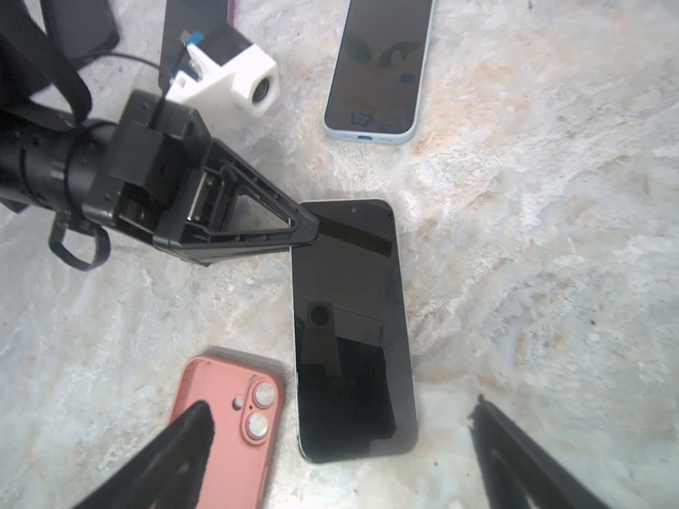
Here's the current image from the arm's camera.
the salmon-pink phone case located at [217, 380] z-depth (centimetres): 19.9
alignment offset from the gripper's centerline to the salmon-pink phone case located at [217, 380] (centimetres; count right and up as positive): (-8.4, -7.5)
